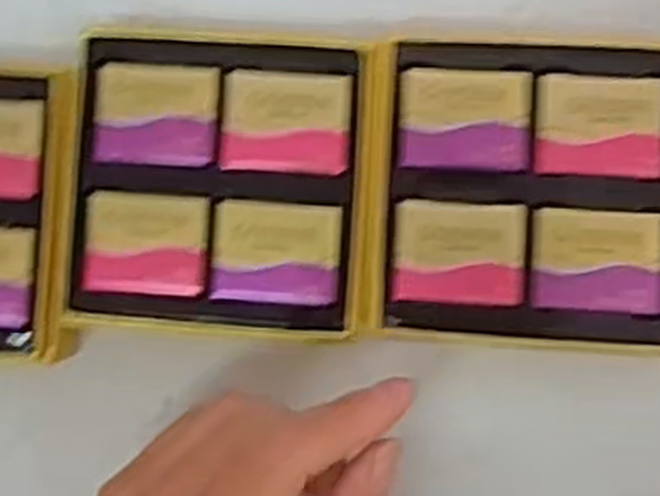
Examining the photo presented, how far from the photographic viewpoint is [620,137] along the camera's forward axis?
0.312 m

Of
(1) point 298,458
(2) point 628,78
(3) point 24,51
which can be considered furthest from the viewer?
(3) point 24,51

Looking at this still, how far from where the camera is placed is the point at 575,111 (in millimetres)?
313

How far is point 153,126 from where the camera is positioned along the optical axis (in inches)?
12.73

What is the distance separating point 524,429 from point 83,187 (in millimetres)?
166

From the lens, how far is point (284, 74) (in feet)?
1.058

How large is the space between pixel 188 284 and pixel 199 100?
5.9cm

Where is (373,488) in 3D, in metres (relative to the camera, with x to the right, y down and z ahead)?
(0.012, 0.068, 0.292)

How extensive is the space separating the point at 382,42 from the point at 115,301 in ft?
0.392

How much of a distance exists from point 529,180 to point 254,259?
0.091m

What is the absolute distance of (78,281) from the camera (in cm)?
32.7

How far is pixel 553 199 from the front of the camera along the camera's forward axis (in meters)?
0.314

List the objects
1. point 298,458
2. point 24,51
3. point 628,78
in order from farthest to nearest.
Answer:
point 24,51, point 628,78, point 298,458

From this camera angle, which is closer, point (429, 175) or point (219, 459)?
point (219, 459)

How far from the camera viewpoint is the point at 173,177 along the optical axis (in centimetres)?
32.3

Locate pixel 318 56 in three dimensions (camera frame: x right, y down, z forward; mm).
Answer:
(-4, -62, 321)

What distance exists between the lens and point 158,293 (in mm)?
324

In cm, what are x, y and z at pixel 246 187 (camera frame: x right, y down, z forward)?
(-2.7, -1.9, 32.3)

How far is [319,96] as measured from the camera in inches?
12.60

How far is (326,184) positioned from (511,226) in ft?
0.195

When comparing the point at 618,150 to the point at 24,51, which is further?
the point at 24,51

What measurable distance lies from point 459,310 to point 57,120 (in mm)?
143
